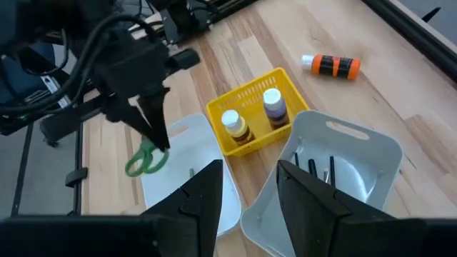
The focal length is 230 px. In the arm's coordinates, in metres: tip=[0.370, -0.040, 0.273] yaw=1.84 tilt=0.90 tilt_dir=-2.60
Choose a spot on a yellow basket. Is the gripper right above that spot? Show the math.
Yellow basket: pixel (243, 100)
Going straight down, the gripper lands at: (297, 228)
Gap right in the image ≈ -0.067 m
Gap up in the image ≈ 0.225 m
Image right, in the arm's axes = (cos(yaw), sin(yaw)) = (cos(1.84), sin(1.84)) = (-0.266, 0.964)
Image up, in the arm's axes = (-sin(yaw), cos(yaw)) = (-0.964, -0.266)
Move = gap right × image right + gap up × image up = -0.067 × (-0.266, 0.964) + 0.225 × (-0.964, -0.266) = (-0.199, -0.124) m
Goal = tip + move = (0.370, -0.040) + (-0.199, -0.124) = (0.171, -0.164) m
Length of the move = √((-0.199)² + (-0.124)²) = 0.234 m
Lined up (within 0.02 m)? 0.234 ≥ 0.02, so no
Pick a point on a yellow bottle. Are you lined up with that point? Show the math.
Yellow bottle: pixel (238, 130)
Going straight down, the gripper lands at: (297, 228)
Gap right in the image ≈ -0.064 m
Gap up in the image ≈ 0.134 m
Image right, in the arm's axes = (cos(yaw), sin(yaw)) = (cos(1.84), sin(1.84)) = (-0.266, 0.964)
Image up, in the arm's axes = (-sin(yaw), cos(yaw)) = (-0.964, -0.266)
Move = gap right × image right + gap up × image up = -0.064 × (-0.266, 0.964) + 0.134 × (-0.964, -0.266) = (-0.112, -0.097) m
Goal = tip + move = (0.370, -0.040) + (-0.112, -0.097) = (0.258, -0.137) m
Length of the move = √((-0.112)² + (-0.097)²) = 0.148 m
Lined up (within 0.02 m)? 0.148 ≥ 0.02, so no
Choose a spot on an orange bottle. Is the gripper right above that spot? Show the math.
Orange bottle: pixel (341, 67)
Going straight down, the gripper lands at: (297, 228)
Gap right in the image ≈ 0.112 m
Gap up in the image ≈ 0.253 m
Image right, in the arm's axes = (cos(yaw), sin(yaw)) = (cos(1.84), sin(1.84)) = (-0.266, 0.964)
Image up, in the arm's axes = (-sin(yaw), cos(yaw)) = (-0.964, -0.266)
Move = gap right × image right + gap up × image up = 0.112 × (-0.266, 0.964) + 0.253 × (-0.964, -0.266) = (-0.274, 0.041) m
Goal = tip + move = (0.370, -0.040) + (-0.274, 0.041) = (0.096, 0.001) m
Length of the move = √((-0.274)² + 0.041²) = 0.277 m
Lined up (within 0.02 m)? 0.277 ≥ 0.02, so no
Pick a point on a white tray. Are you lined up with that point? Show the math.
White tray: pixel (194, 150)
Going straight down, the gripper lands at: (297, 228)
Gap right in the image ≈ -0.176 m
Gap up in the image ≈ 0.147 m
Image right, in the arm's axes = (cos(yaw), sin(yaw)) = (cos(1.84), sin(1.84)) = (-0.266, 0.964)
Image up, in the arm's axes = (-sin(yaw), cos(yaw)) = (-0.964, -0.266)
Move = gap right × image right + gap up × image up = -0.176 × (-0.266, 0.964) + 0.147 × (-0.964, -0.266) = (-0.095, -0.209) m
Goal = tip + move = (0.370, -0.040) + (-0.095, -0.209) = (0.275, -0.249) m
Length of the move = √((-0.095)² + (-0.209)²) = 0.230 m
Lined up (within 0.02 m)? 0.230 ≥ 0.02, so no
